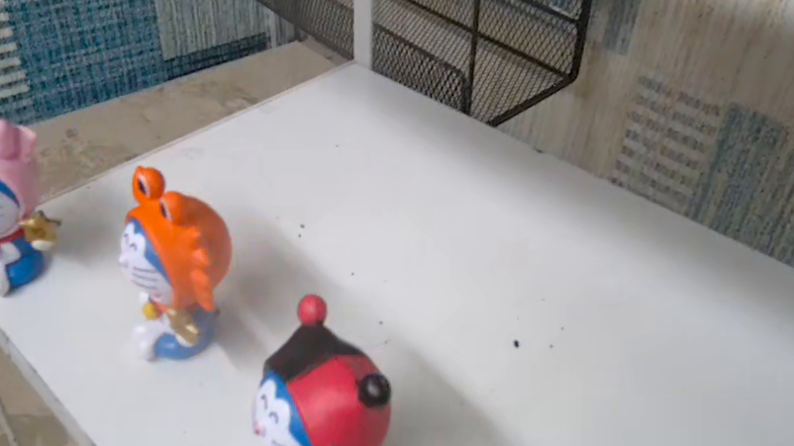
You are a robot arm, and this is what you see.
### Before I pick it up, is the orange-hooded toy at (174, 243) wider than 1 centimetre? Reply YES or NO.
YES

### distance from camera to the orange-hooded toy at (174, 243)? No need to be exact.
17 centimetres

